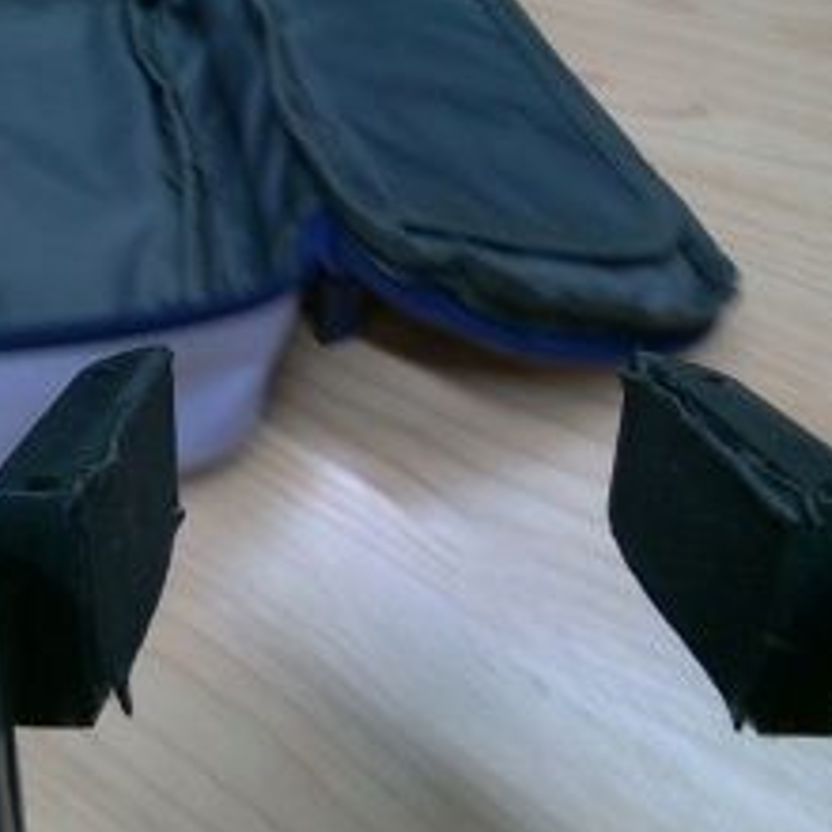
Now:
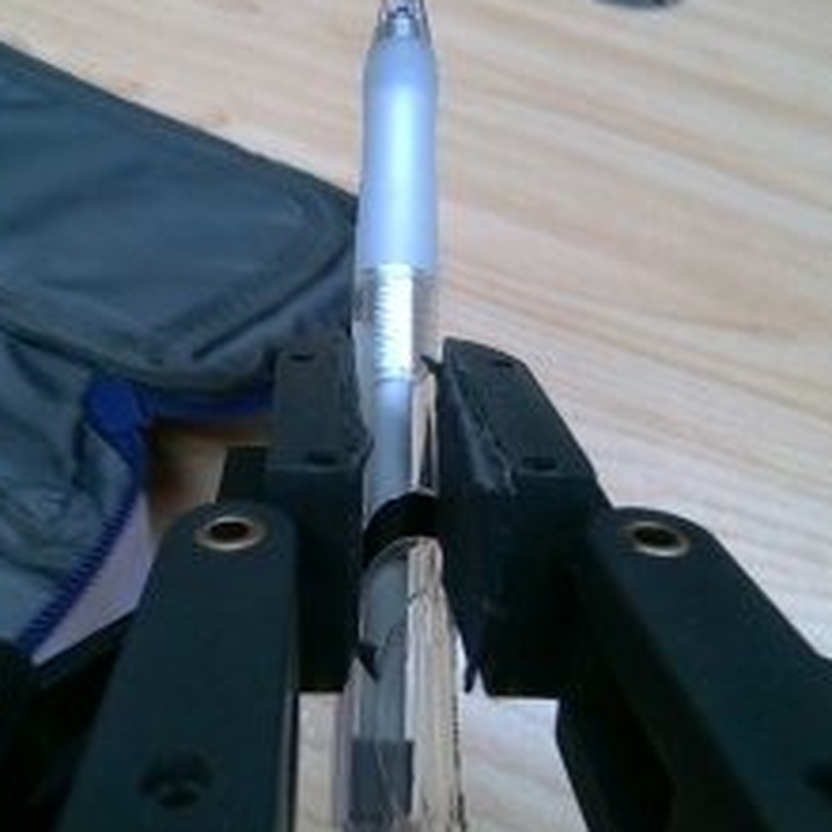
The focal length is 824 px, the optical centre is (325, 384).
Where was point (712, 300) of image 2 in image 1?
out of view
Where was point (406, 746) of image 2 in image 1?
out of view
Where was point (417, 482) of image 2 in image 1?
out of view
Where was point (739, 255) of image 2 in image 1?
out of view
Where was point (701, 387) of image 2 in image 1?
out of view
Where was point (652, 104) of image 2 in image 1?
out of view
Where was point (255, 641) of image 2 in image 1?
on the gripper
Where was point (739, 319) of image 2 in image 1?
out of view
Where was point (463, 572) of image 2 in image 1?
on the gripper
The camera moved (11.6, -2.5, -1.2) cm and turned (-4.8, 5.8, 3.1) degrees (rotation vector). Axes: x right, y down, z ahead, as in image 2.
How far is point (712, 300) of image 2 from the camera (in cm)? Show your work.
In image 1: out of view, so can't triangulate
Depth ~ 22.9 cm
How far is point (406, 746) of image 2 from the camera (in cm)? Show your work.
In image 1: out of view, so can't triangulate
Depth ~ 8.5 cm
